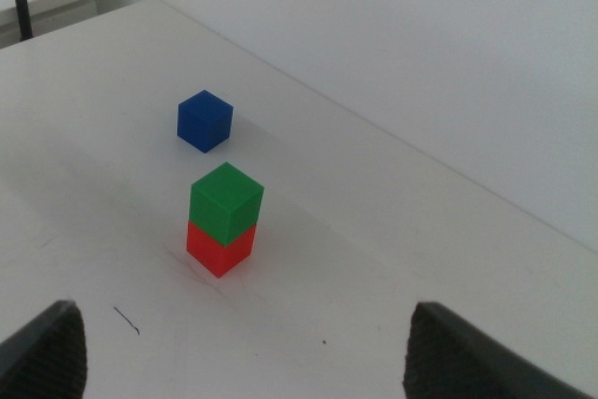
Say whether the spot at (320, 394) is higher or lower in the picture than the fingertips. lower
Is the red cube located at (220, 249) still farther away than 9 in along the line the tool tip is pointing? yes
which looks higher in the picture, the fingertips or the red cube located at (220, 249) the red cube located at (220, 249)
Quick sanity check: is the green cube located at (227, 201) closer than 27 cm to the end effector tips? no
